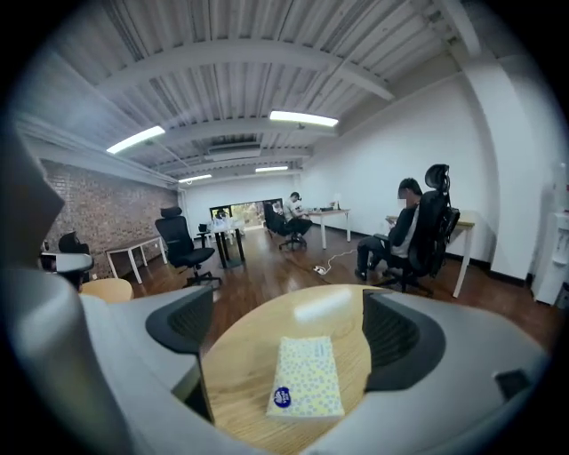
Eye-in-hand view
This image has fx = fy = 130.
Checking: how far is pixel (340, 192) from my camera right now? Round it.

3.5 meters

Checking: how far is pixel (337, 199) from my camera right now? Round it.

2.9 meters

Checking: how far is pixel (229, 120) from my camera right now? Round it.

2.2 meters

Checking: how far is pixel (285, 107) from my camera right now? Round it.

2.1 meters

Checking: how far is pixel (395, 169) from my camera right now? Round it.

1.9 meters

Checking: how far is pixel (372, 196) from my camera right now? Round it.

2.6 meters

Depth of pixel (383, 278) from the viewer? Round it.

1.4 meters

Length of the straight line joining pixel (395, 169) and pixel (337, 199)? Round it.

1.3 meters

